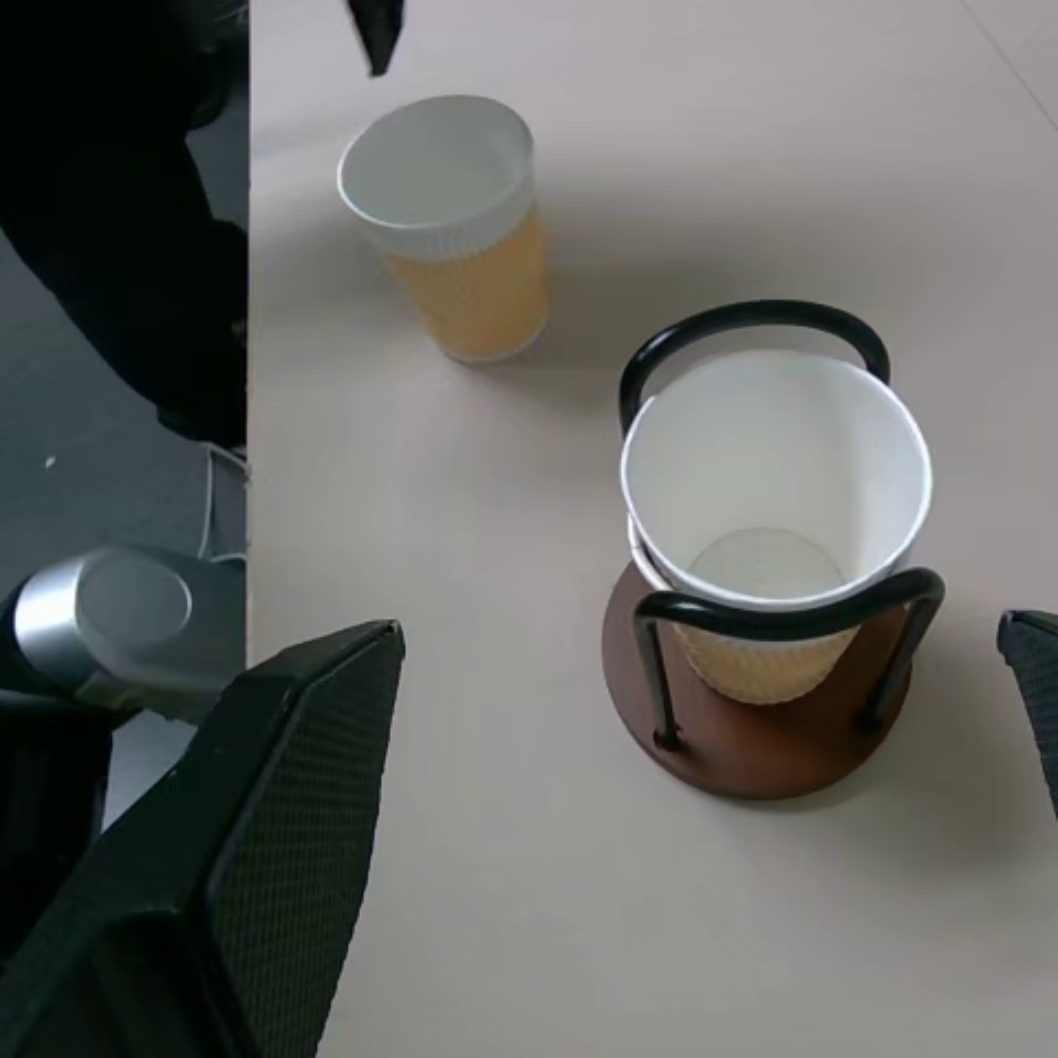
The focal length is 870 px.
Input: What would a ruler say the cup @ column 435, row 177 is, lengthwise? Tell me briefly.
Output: Taking its longest dimension, the cup @ column 435, row 177 measures about 103 mm.
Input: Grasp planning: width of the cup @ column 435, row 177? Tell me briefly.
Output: The cup @ column 435, row 177 is roughly 66 mm across.
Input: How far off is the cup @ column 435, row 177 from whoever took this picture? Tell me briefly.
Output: In this image, the depth of the cup @ column 435, row 177 is roughly 355 mm.
